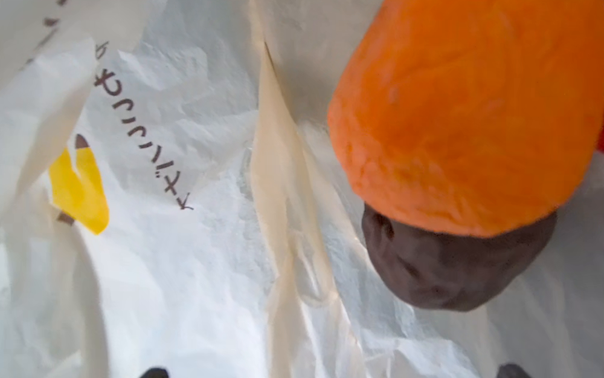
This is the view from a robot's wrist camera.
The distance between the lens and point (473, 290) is 0.12m.
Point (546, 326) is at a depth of 0.17m.
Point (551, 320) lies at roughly 0.16m from the camera.
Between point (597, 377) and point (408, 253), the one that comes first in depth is point (408, 253).
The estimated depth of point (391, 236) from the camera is 0.13m.
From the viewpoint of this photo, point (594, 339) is 0.15m away.
